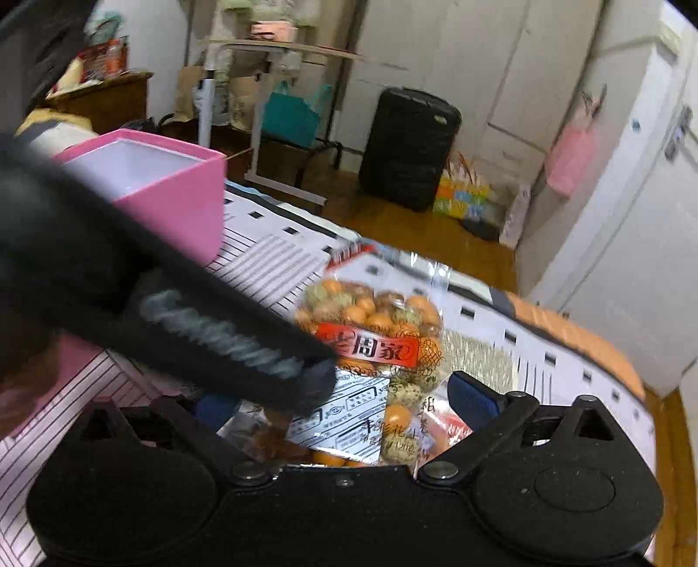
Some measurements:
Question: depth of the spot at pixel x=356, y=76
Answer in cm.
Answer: 129.4 centimeters

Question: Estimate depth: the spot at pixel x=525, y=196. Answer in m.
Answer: 1.322 meters

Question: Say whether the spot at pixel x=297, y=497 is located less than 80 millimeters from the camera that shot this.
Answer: Yes

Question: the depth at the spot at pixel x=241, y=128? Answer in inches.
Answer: 52.7 inches

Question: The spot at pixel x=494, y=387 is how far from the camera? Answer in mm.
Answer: 215 millimeters

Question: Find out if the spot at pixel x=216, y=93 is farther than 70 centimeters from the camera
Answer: Yes

